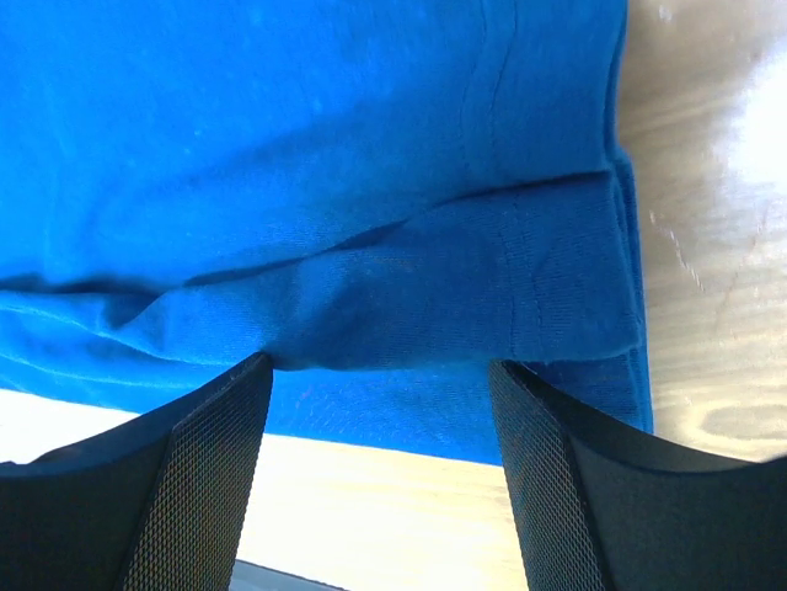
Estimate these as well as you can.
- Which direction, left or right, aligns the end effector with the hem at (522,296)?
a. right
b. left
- a
